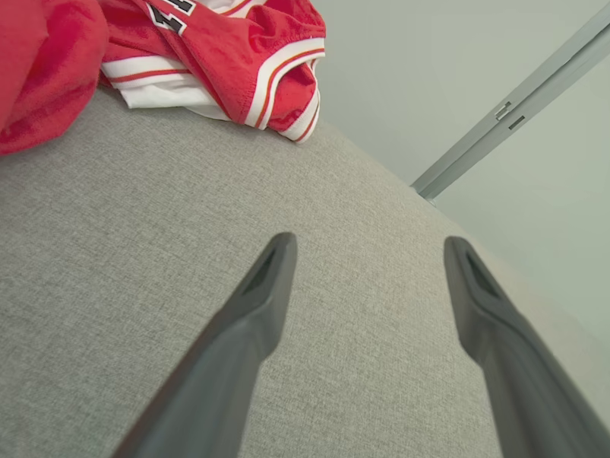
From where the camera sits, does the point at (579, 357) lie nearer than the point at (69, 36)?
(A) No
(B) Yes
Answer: A
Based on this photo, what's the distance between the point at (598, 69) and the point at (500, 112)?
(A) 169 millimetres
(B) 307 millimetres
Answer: A
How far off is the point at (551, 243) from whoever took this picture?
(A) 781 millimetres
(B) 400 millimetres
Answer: A
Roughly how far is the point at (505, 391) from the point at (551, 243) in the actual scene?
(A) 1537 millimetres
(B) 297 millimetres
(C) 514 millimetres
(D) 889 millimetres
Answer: D
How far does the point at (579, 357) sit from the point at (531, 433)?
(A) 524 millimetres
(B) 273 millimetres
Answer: A
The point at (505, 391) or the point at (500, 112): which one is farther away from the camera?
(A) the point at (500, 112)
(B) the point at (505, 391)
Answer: A
